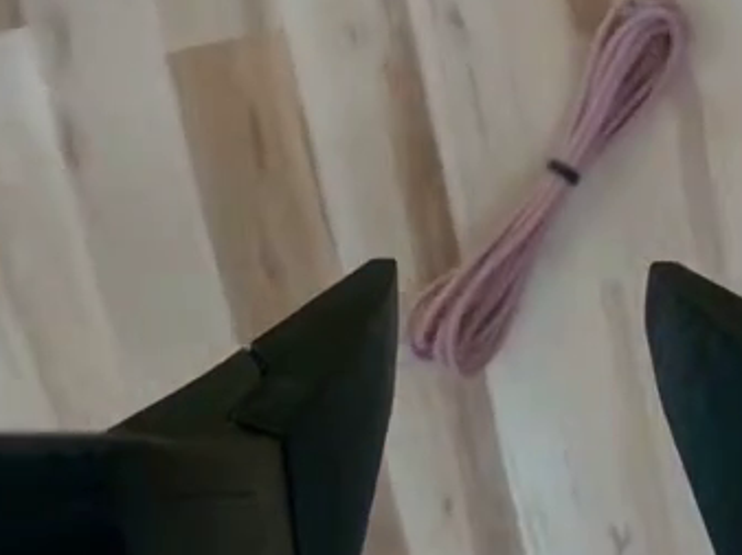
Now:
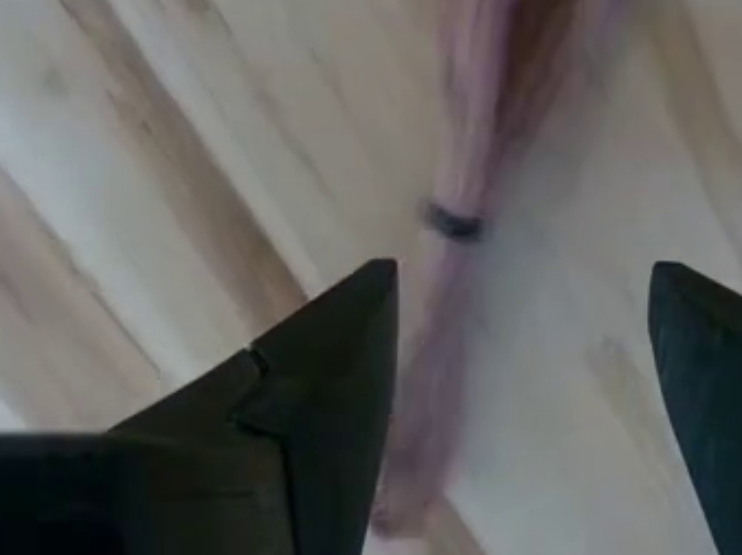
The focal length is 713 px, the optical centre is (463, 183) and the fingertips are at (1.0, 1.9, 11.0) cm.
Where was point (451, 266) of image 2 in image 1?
[551, 198]
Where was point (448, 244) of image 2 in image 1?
[556, 180]
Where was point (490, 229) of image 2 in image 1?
[577, 184]
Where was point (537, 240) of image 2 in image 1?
[597, 200]
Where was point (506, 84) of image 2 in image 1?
[611, 113]
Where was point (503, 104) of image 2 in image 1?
[607, 122]
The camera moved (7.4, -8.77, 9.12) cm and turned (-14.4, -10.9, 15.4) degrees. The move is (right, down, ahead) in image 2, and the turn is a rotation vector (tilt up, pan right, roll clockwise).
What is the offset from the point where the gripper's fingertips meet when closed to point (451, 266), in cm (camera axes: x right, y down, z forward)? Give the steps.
In image 1: (551, 198)
Lens distortion: small
With the camera's turn undone = (551, 198) rotated by (14.4, 10.9, -15.4) degrees = (674, -31)
Shift in y = -31 − 266 = -297 px
Pixels from centre = -31 − 183 = -214 px
Depth = (focal length × move down − pixels from centre × move ahead) / shift = (713 × (-8.77) − (-214) × 9.12) / (-297) = (-6253.01 − (-1951.68)) / (-297) = -4301.33 / (-297) = 14.5 cm
Right of the camera = (x − centre x) × depth / focal length = (451 − 463) × 14.5 / 713 = -0.2 cm
Down from the camera = (y − centre y) × depth / focal length = (266 − 183) × 14.5 / 713 = 1.7 cm
Offset = (right, down, depth) − fingertips = (-0.2, 1.7, 14.5) − (1.0, 1.9, 11.0) = (-1.2, -0.2, 3.5) cm
If I closed now, would that point be between the fingertips? no
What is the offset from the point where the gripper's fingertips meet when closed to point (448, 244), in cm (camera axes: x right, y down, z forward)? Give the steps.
In image 1: (556, 180)
Lens distortion: small
With the camera's turn undone = (556, 180) rotated by (14.4, 10.9, -15.4) degrees = (675, -52)
Shift in y = -52 − 244 = -296 px
Pixels from centre = -52 − 183 = -235 px
Depth = (focal length × move down − pixels from centre × move ahead) / shift = (713 × (-8.77) − (-235) × 9.12) / (-296) = (-6253.01 − (-2143.2)) / (-296) = -4109.81 / (-296) = 13.9 cm
Right of the camera = (x − centre x) × depth / focal length = (448 − 463) × 13.9 / 713 = -0.3 cm
Down from the camera = (y − centre y) × depth / focal length = (244 − 183) × 13.9 / 713 = 1.2 cm
Offset = (right, down, depth) − fingertips = (-0.3, 1.2, 13.9) − (1.0, 1.9, 11.0) = (-1.3, -0.7, 2.9) cm
If I closed now, would that point be between the fingertips? no
